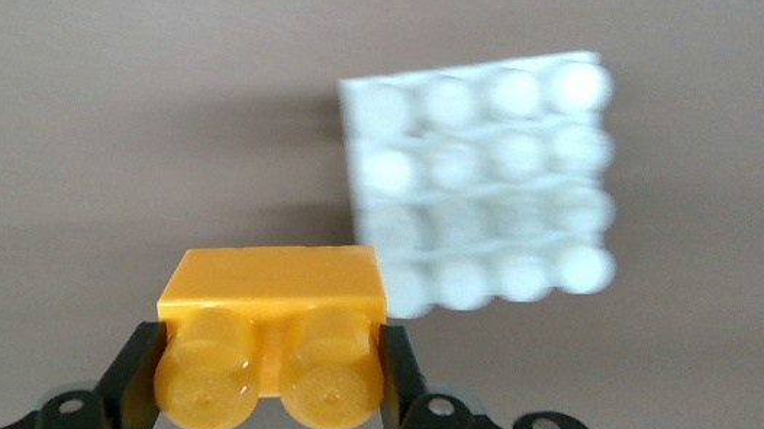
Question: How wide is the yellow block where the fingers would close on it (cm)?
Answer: 5.3 centimetres

